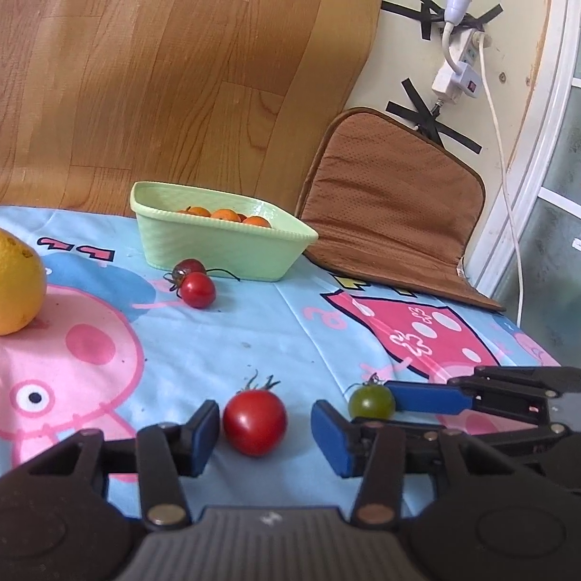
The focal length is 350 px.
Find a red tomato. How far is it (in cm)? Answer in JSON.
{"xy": [255, 420], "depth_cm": 14.5}
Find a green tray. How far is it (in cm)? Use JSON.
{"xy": [257, 253], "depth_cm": 30.3}
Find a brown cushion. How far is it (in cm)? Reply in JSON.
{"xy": [392, 206], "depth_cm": 53.5}
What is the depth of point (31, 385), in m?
0.14
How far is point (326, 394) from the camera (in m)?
0.21
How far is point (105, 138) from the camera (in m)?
0.38
